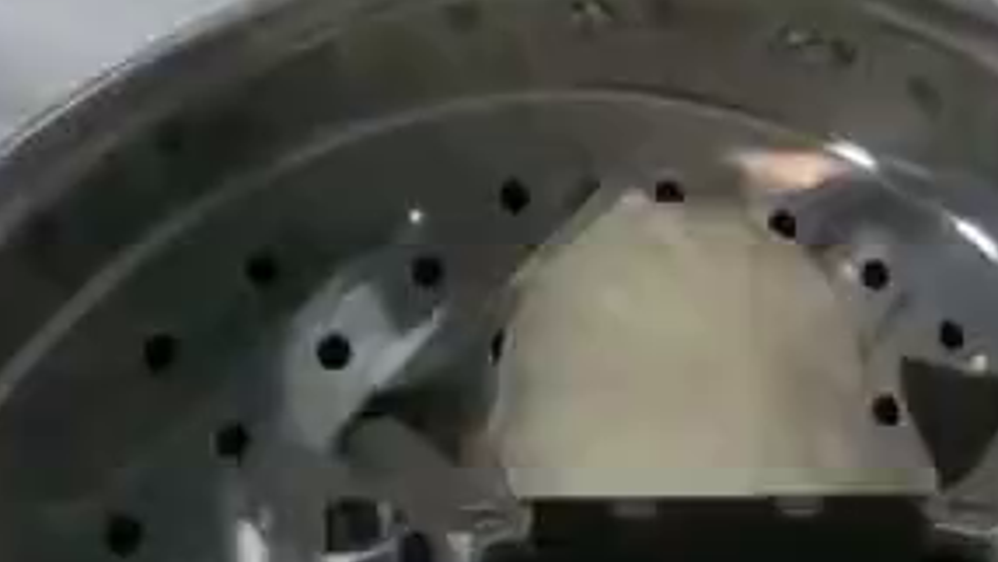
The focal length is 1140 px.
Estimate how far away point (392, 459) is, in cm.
14.3
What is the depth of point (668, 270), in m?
0.21
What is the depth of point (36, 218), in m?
0.16
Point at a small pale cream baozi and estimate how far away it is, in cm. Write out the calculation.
Position in the image: (682, 354)
Edges: (502, 344), (862, 340)
Span in the image = √((862 - 502)² + (344 - 340)²) = 360 px
Physical span ≈ 6.6 cm
Distance from the camera = focal length × physical span / span in the image = 1140 × 6.6 / 360 = 20.9 cm
